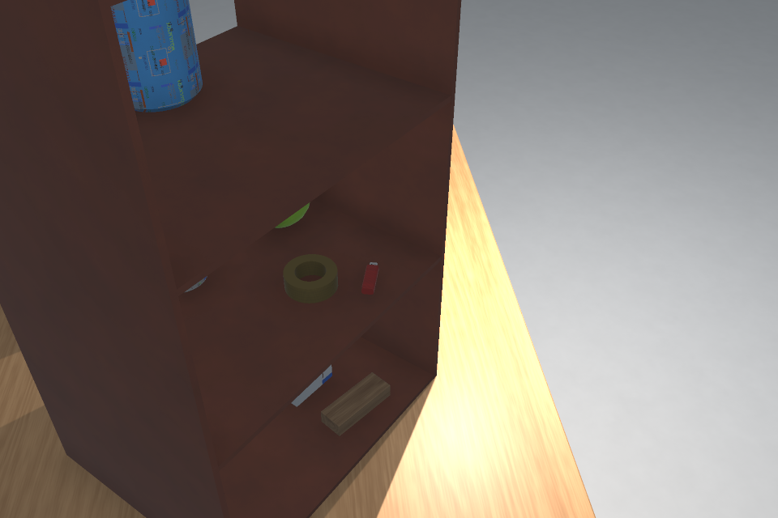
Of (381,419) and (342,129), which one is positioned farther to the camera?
(381,419)

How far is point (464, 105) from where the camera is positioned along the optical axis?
2828 mm

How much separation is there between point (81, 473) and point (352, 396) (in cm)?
30.9

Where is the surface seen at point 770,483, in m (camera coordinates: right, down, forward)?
(0.790, 0.466, 1.565)

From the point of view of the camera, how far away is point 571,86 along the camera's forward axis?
295.5 cm

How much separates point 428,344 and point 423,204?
0.659ft

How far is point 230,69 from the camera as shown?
0.73 m

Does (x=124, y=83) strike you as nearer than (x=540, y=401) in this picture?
Yes

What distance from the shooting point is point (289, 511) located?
0.79 metres

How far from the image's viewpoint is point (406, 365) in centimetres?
94.9

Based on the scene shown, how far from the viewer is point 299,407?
0.90 metres

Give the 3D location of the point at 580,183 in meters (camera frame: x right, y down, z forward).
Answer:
(0.616, -0.244, 2.427)

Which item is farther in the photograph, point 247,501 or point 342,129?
point 247,501

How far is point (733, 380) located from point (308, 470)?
51.67 inches

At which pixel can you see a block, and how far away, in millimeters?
(355, 404), 876 millimeters

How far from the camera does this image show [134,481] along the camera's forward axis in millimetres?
744

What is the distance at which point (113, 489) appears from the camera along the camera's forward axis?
0.81 metres

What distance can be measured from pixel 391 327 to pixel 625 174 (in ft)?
5.75
